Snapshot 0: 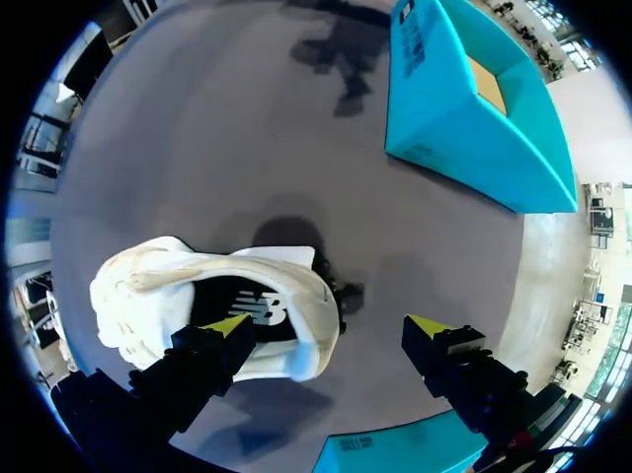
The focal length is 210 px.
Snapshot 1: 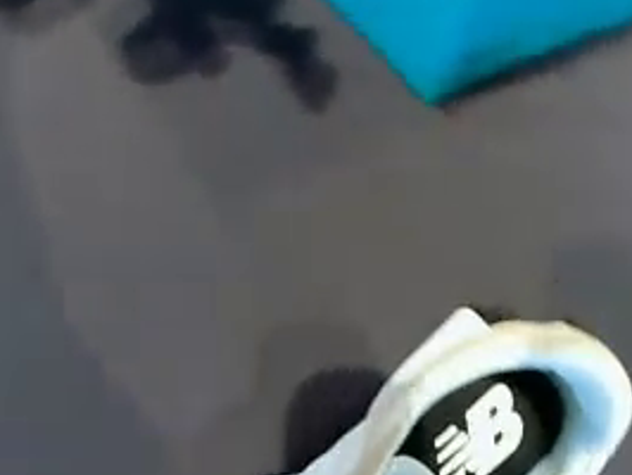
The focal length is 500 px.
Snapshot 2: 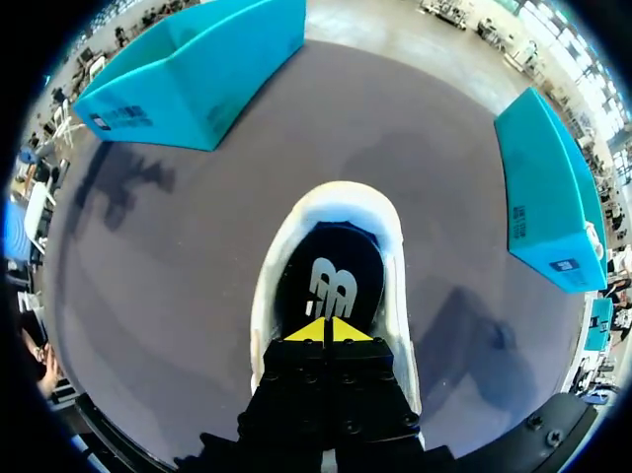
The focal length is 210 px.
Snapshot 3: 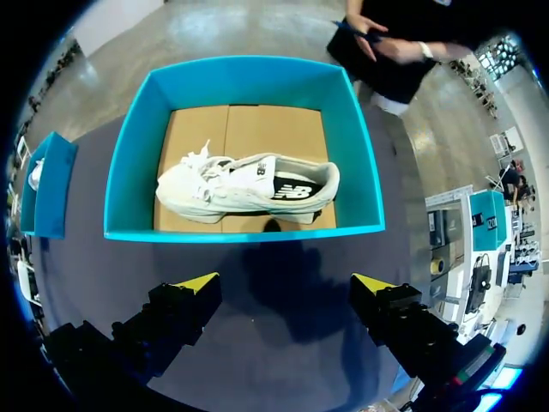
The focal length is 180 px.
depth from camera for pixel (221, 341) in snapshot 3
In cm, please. Roughly 26.8 cm.
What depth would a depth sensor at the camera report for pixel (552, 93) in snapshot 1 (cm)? The depth is 31.3 cm.
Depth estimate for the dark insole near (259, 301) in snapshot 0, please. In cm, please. 16.0 cm from the camera.
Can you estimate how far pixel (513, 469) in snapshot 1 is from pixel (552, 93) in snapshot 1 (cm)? Close to 25.0 cm.
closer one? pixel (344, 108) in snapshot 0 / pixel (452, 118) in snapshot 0 Looks like pixel (452, 118) in snapshot 0.
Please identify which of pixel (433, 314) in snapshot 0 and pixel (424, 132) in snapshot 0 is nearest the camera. Pixel (424, 132) in snapshot 0 is closer.
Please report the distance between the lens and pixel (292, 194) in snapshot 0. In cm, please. Looks like 19.9 cm.
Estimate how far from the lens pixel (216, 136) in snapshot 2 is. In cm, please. Maybe 19.2 cm.
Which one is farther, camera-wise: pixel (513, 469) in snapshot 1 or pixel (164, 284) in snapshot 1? Pixel (164, 284) in snapshot 1 is the farther one.
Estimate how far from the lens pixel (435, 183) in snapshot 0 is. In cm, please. 22.8 cm, roughly.
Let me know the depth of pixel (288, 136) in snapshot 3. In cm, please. Around 34.3 cm.
